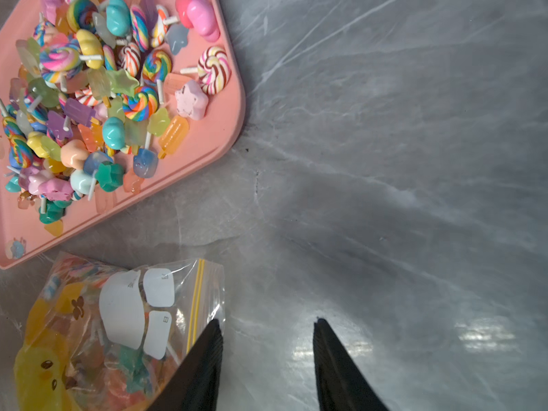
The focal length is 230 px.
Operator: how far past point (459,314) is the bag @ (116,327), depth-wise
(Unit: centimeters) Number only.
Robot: 5.6
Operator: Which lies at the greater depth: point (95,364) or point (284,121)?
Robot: point (95,364)
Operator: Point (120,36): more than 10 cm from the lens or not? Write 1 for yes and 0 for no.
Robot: 1
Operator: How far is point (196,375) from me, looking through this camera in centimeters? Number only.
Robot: 6.7
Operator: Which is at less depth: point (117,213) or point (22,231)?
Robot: point (117,213)
